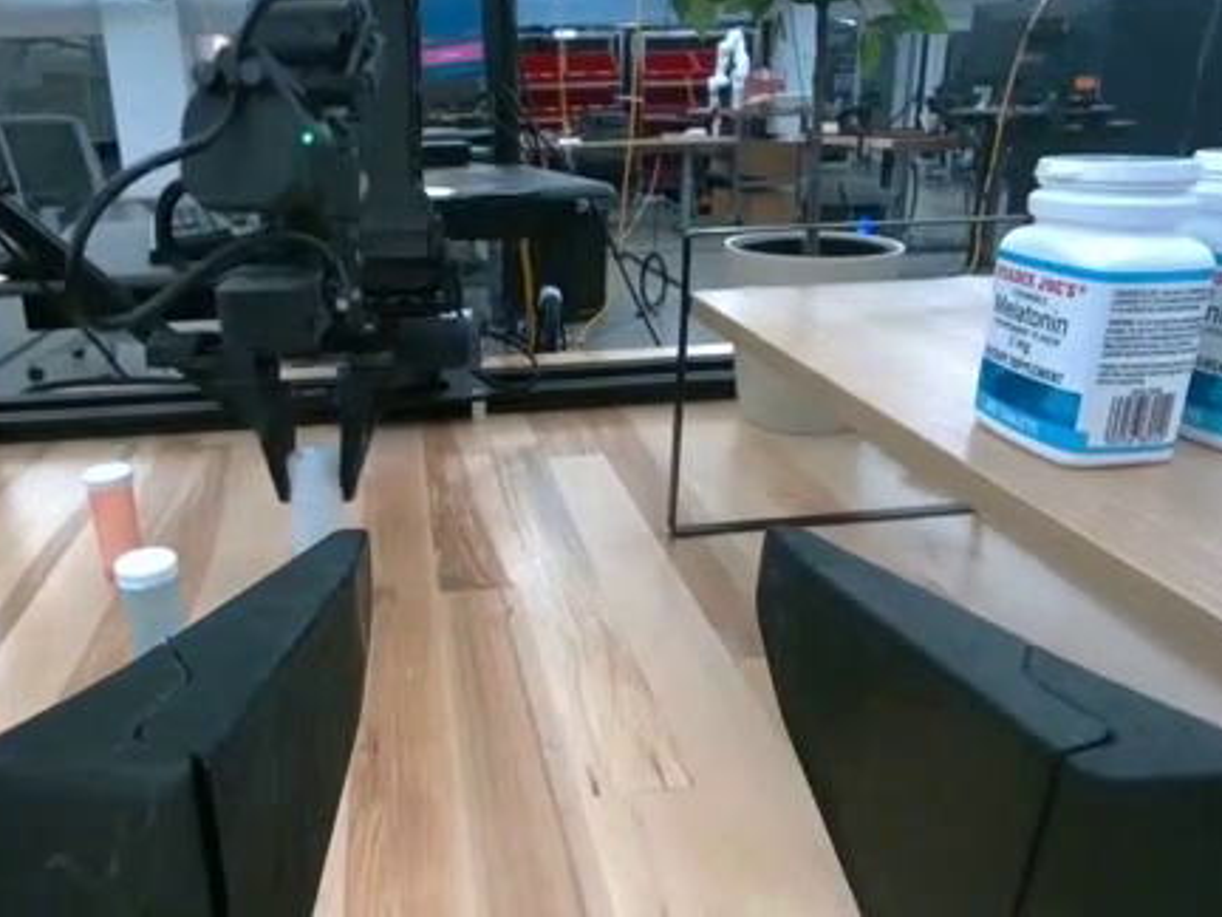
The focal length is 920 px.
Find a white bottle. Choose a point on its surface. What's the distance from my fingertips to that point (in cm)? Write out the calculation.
Where the fingertips would meet: at (570, 571), depth ≈ 10.9 cm
White bottle: at (1104, 275), depth ≈ 24.1 cm
Forward = object depth - fingertip depth = 24.1 - 10.9 = 13.2 cm
Right of the fingertips ≈ 15.5 cm
Down from the fingertips ≈ -5.5 cm
Straight-line distance = √(forward² + right² + down²) = √(13.2² + 15.5² + (-5.5)²) = 21.1 cm
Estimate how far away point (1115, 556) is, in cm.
21.2
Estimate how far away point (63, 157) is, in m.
3.921
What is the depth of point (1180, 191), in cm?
24.1
